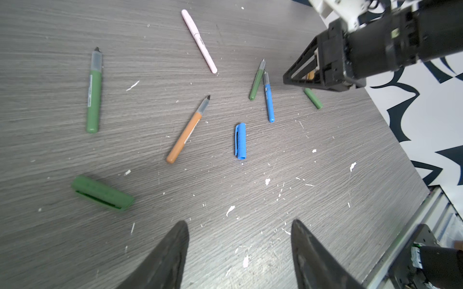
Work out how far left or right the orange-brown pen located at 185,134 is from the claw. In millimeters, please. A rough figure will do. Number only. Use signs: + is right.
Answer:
-70
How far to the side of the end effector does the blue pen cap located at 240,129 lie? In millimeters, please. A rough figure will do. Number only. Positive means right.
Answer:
7
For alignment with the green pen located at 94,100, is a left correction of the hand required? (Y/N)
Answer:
Y
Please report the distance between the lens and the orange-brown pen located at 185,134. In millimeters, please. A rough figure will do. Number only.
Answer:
226
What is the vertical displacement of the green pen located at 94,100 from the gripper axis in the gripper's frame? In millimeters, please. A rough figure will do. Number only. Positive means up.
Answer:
38
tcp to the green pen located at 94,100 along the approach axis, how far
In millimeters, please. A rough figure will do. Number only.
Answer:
133
